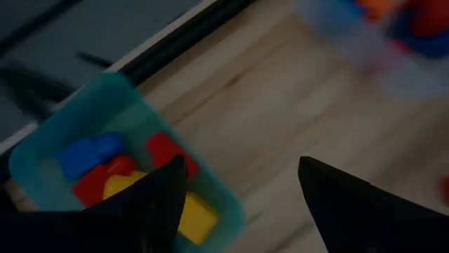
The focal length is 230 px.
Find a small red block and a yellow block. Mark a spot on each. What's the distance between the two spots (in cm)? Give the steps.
Small red block: pixel (163, 147), depth: about 23.0 cm
Yellow block: pixel (198, 218), depth: about 21.2 cm
Offset in the image plane: about 7.5 cm
Depth offset = 23.0 - 21.2 = 1.8 cm
Total distance = sqrt(offset in the image plane^2 + depth offset^2) = sqrt(7.5^2 + 1.8^2) = 7.7 cm
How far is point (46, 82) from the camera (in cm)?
27.8
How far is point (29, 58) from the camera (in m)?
1.113
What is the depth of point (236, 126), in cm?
26.1
